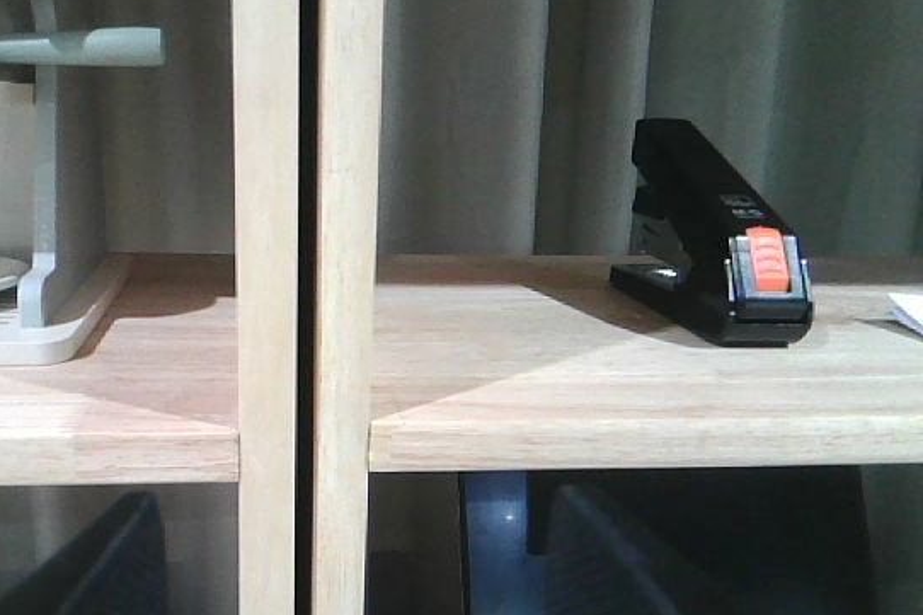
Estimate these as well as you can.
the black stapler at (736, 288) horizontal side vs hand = right
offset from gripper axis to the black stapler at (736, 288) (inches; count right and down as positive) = (+6.6, +1.6)
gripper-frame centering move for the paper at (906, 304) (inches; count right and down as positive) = (+11.1, +2.7)
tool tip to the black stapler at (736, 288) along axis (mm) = 241
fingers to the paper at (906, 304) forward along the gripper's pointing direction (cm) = 29.7
